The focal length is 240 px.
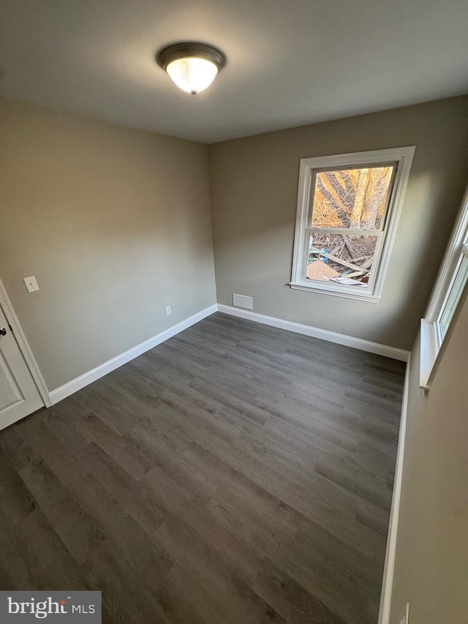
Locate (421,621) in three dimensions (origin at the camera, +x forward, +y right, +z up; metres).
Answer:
(0.66, 0.51, -0.85)

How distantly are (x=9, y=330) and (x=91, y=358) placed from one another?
74cm

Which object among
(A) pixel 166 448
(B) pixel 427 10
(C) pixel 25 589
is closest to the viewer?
(B) pixel 427 10

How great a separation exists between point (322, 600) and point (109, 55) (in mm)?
2795

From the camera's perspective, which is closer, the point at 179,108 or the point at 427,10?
the point at 427,10

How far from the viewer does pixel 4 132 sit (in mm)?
1636

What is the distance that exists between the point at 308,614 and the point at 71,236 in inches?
112

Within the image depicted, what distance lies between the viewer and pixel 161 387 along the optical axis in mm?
2381

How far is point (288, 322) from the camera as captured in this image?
332 cm

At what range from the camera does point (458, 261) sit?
1815 millimetres

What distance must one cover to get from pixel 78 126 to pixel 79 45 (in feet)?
3.42

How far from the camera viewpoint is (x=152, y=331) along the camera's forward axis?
303 centimetres

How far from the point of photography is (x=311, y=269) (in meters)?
2.99

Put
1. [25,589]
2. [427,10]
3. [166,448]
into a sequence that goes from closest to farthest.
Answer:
[427,10]
[25,589]
[166,448]

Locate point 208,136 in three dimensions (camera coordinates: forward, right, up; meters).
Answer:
(2.68, -0.28, 1.97)

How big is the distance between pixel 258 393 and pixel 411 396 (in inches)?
47.9

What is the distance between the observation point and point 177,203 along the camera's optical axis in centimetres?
291

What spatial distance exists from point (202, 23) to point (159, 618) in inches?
101

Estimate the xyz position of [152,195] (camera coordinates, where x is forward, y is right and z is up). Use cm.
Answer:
(262, -89, 127)

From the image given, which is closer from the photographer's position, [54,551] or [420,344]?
[54,551]

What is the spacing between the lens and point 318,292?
2.95 meters

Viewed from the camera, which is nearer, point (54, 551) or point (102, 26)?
point (102, 26)

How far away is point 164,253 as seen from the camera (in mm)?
2926
